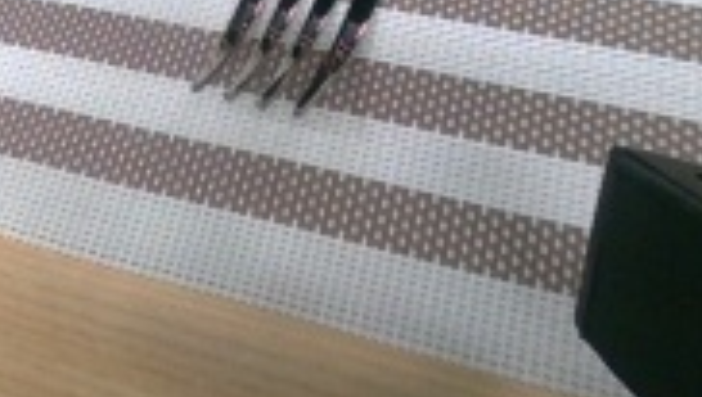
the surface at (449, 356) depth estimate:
13.2 cm
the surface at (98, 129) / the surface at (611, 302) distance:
8.9 cm
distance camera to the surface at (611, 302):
10.1 cm
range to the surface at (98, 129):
14.6 cm
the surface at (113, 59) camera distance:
15.1 cm
